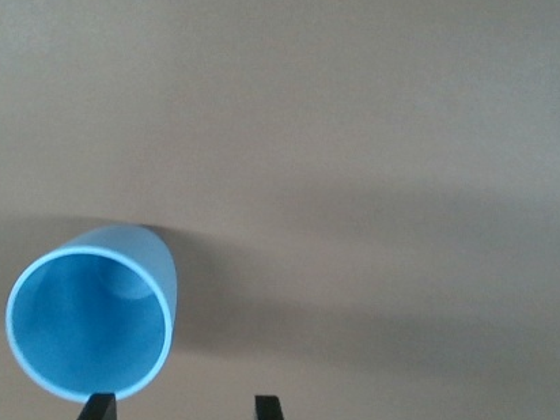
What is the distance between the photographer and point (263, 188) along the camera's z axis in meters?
0.335

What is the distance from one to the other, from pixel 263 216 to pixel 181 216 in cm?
5.2

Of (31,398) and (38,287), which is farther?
(31,398)

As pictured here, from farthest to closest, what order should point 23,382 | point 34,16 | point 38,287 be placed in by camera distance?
point 23,382, point 34,16, point 38,287

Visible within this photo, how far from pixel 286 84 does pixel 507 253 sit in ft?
0.591

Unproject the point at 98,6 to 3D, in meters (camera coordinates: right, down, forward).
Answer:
(-0.108, -0.121, 0.306)

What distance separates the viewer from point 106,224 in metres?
0.331

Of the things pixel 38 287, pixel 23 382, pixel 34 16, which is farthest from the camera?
pixel 23 382

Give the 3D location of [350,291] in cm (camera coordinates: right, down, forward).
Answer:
(4.5, 5.4, 35.3)

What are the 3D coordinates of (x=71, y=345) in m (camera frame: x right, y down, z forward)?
(-0.114, 0.074, 0.274)

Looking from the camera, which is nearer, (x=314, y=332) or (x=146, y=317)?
(x=146, y=317)

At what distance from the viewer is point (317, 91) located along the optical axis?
0.326m

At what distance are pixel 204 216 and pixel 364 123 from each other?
0.378ft

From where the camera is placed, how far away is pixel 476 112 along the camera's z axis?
1.104 ft

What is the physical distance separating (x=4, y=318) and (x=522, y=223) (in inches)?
13.72

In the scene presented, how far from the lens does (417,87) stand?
1.085 feet

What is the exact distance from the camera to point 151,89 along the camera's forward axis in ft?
1.042

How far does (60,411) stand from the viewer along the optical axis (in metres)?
0.355

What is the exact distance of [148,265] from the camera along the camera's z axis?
23.9cm

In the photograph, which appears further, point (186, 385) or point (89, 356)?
point (186, 385)

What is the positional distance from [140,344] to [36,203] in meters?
0.119

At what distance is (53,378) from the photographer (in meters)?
0.245

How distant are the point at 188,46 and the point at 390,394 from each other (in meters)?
0.268
